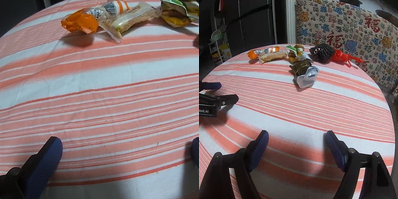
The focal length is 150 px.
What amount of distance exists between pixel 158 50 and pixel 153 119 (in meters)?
0.094

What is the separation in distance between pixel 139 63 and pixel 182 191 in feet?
0.432

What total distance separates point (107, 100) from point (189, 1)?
0.181 metres

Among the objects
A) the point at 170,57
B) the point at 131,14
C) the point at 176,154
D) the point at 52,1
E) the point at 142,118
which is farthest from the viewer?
the point at 52,1

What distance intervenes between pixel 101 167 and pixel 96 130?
3.1 centimetres

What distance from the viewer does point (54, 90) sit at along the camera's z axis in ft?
0.510

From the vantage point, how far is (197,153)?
86 millimetres

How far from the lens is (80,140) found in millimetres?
122

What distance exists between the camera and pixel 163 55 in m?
0.162

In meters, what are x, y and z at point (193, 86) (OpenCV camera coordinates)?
(0.094, -0.013, 0.132)

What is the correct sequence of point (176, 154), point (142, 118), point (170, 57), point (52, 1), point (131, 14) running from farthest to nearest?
point (52, 1)
point (131, 14)
point (170, 57)
point (142, 118)
point (176, 154)

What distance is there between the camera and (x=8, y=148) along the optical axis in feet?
0.416

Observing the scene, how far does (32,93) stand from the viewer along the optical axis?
159mm

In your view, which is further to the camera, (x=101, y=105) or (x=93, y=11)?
(x=93, y=11)

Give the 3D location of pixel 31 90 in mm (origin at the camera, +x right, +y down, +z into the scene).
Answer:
(-77, -10, 162)

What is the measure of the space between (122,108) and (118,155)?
0.136ft

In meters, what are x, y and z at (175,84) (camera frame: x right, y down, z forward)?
(0.074, -0.015, 0.137)

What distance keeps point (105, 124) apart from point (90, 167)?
0.124 ft

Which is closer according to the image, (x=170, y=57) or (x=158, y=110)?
(x=158, y=110)

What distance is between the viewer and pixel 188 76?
14.0 centimetres

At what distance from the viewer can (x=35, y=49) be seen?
0.685ft

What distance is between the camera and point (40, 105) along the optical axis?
147 mm

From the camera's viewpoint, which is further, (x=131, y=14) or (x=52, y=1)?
(x=52, y=1)
